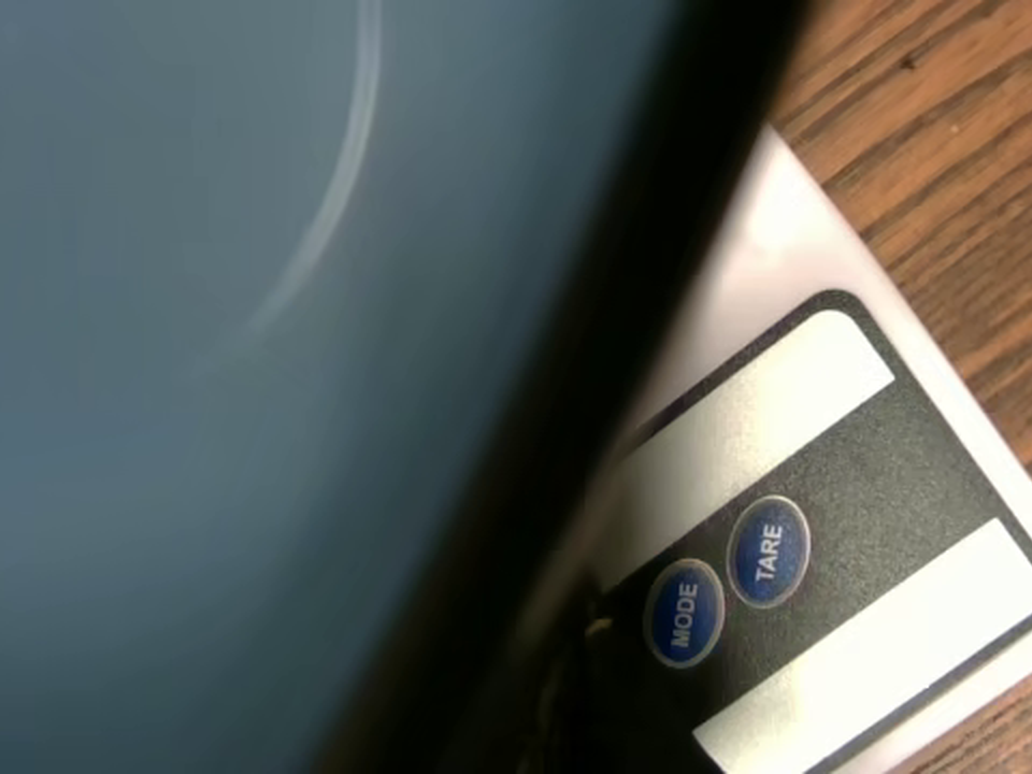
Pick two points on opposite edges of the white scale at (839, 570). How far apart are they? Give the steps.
Real span: about 6.8 cm
Edge pixels: (671, 335), (947, 727)
Apparent span = sqrt((947 - 671)^2 + (727 - 335)^2) = 479 px
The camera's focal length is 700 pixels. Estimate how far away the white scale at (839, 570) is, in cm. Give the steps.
Depth = focal length * real span / apparent span = 700 * 6.8 / 479 = 9.9 cm
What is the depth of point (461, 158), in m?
0.115
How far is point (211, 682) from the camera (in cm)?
12.1
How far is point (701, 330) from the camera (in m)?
0.092
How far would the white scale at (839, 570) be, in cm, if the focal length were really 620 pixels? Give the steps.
Depth = focal length * real span / apparent span = 620 * 6.8 / 479 = 8.8 cm
